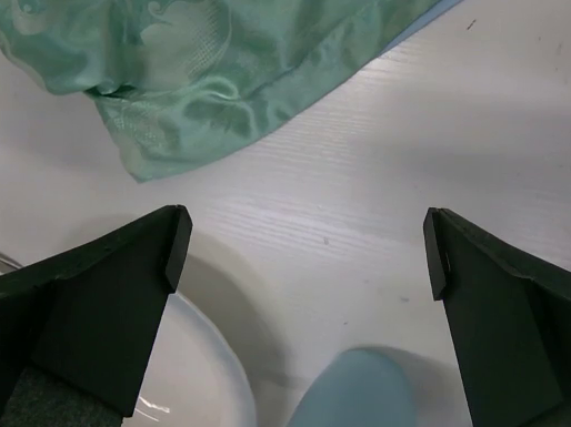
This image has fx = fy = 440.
Point to the cloth. -> (179,9)
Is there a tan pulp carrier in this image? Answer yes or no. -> no
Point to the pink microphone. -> This photo doesn't show any pink microphone.
What is the depth gap between the gripper fingertips and the plate, along the approach direction only (mm)? Roughly is fine. -> 12 millimeters
